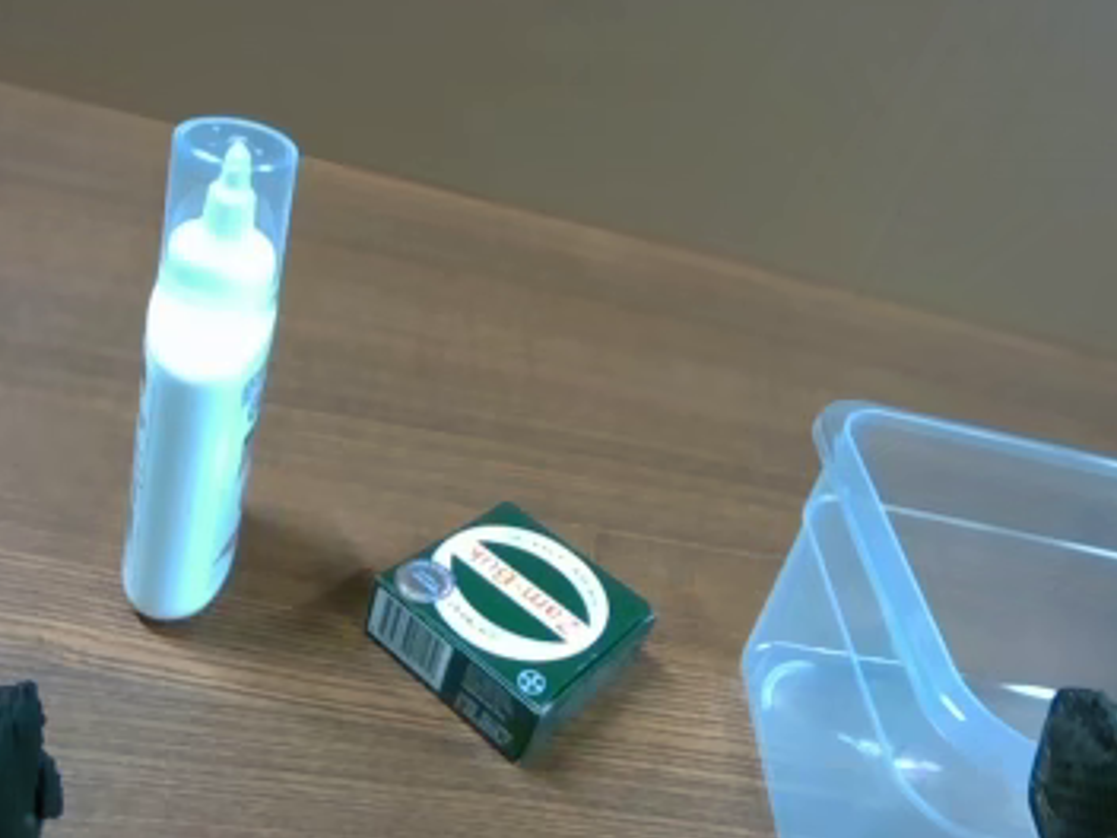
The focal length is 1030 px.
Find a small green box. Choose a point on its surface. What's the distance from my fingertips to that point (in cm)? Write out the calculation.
Where the fingertips would meet: at (537, 741), depth ≈ 9.5 cm
Small green box: at (506, 623), depth ≈ 29.7 cm
Ahead = object depth − fingertip depth = 29.7 − 9.5 = 20.2 cm
Right of the fingertips ≈ -1.1 cm
Down from the fingertips ≈ 3.7 cm
Distance = √(ahead² + right² + down²) = √(20.2² + (-1.1)² + 3.7²) = 20.6 cm
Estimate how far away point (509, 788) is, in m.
0.282
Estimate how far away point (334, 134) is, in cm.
58.8
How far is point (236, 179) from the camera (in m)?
0.244
